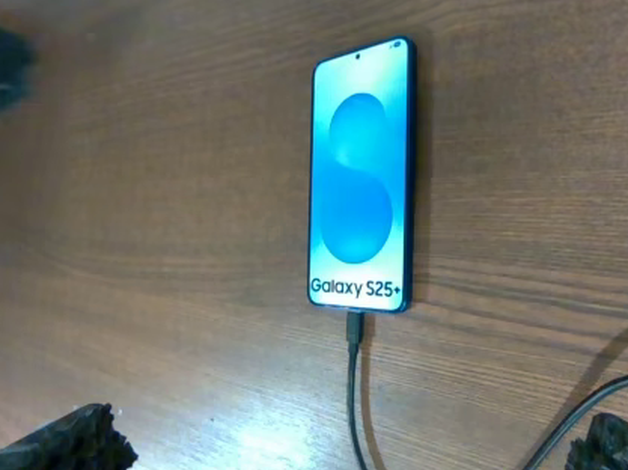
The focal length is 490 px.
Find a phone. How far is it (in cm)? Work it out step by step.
Location: (363, 80)
Edge pixels: (359, 309), (365, 47)
Size in the image = sqrt((365 - 359)**2 + (309 - 47)**2) = 262 px
Physical size ~ 15.8 cm
Distance = focal length * physical size / size in the image = 490 * 15.8 / 262 = 29.5 cm
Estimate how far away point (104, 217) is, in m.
0.50
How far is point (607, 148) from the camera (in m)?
0.22
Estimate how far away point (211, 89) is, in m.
0.40
